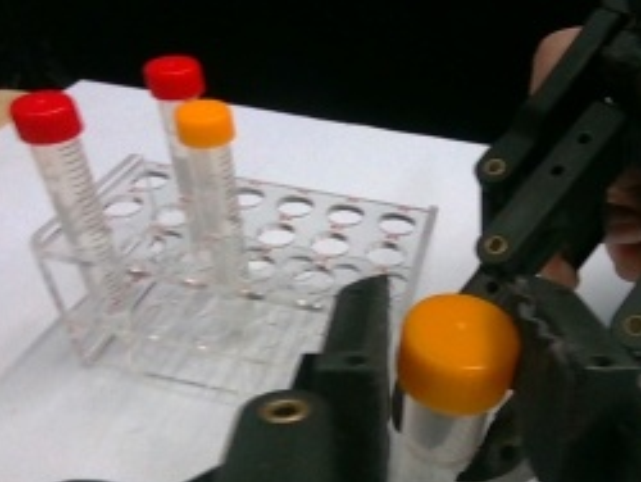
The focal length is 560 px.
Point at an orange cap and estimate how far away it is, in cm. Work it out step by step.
Pixel: (457, 337)
Edge pixels: (458, 296), (458, 414)
Size in pixels = 414 - 296 = 118 px
Physical size ≈ 2.1 cm
Distance from the camera = focal length × physical size / size in pixels = 560 × 2.1 / 118 = 10.0 cm
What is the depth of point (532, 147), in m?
0.146
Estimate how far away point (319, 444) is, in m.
0.064
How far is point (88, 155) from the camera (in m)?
0.407
